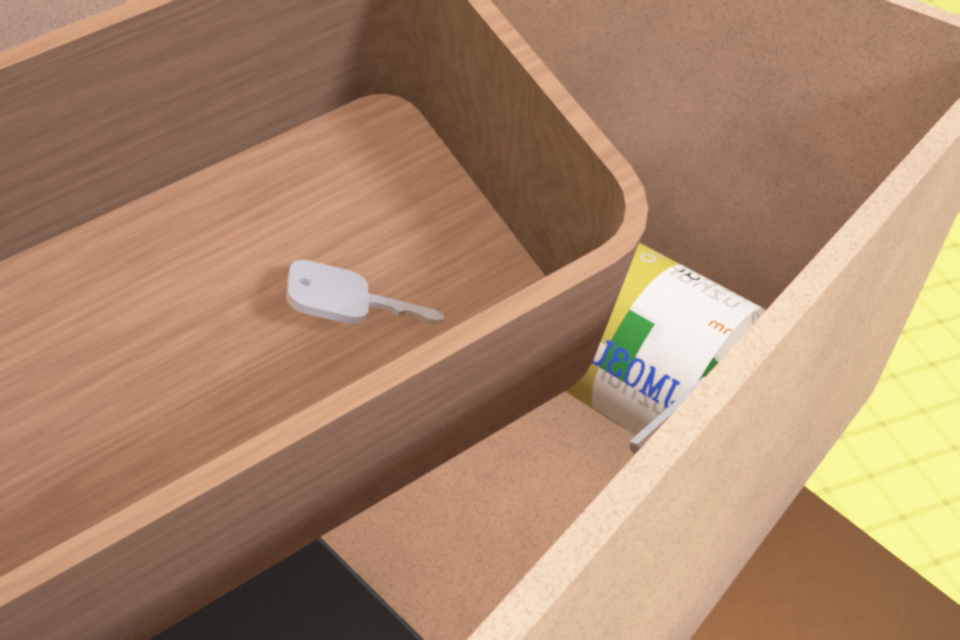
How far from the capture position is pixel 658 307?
37.4 cm

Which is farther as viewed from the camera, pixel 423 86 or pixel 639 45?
pixel 639 45

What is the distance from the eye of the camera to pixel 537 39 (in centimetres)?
44.4

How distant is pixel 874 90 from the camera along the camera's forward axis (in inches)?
13.91

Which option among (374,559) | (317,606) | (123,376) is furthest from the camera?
(374,559)

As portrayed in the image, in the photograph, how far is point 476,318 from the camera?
0.244 m

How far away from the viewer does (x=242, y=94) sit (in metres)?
0.331

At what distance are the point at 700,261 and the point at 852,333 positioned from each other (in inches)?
5.97

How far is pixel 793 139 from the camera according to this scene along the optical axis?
38.6cm

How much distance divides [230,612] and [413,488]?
8.4 centimetres

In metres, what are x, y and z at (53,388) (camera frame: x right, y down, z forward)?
(-0.130, 0.021, 0.310)

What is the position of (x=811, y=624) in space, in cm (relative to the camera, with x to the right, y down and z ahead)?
(11.8, 10.8, 36.1)

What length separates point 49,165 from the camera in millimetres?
307

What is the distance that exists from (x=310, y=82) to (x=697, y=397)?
0.194 metres

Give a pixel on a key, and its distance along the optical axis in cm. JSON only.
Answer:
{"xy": [343, 295], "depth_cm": 31.6}

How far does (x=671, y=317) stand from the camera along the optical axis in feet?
1.218

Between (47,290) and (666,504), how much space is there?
0.215m
